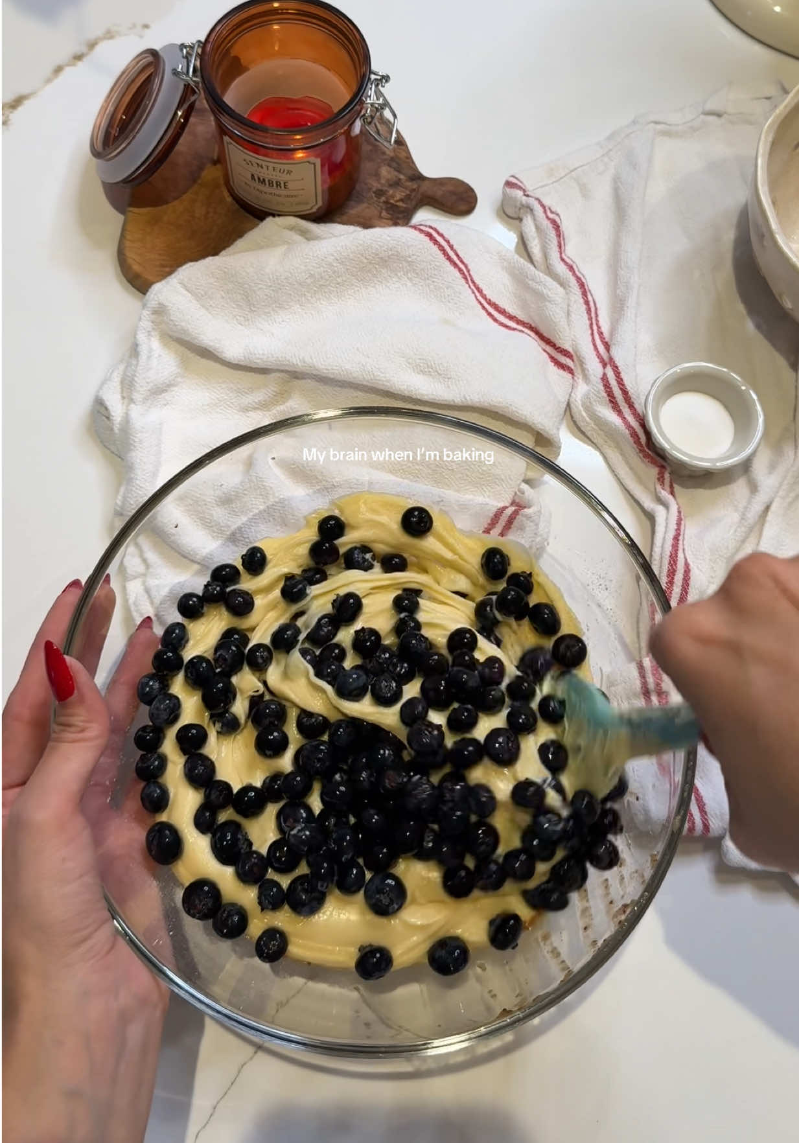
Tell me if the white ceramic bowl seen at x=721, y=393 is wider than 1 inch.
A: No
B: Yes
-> B: Yes
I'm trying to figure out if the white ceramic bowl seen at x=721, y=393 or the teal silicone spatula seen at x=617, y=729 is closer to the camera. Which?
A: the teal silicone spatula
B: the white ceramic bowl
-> A: the teal silicone spatula
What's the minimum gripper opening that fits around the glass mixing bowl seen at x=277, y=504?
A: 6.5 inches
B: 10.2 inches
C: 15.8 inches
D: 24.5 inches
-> B: 10.2 inches
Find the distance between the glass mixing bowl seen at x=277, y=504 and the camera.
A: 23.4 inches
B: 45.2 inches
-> A: 23.4 inches
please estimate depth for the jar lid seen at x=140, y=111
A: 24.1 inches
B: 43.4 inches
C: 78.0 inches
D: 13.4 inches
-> A: 24.1 inches
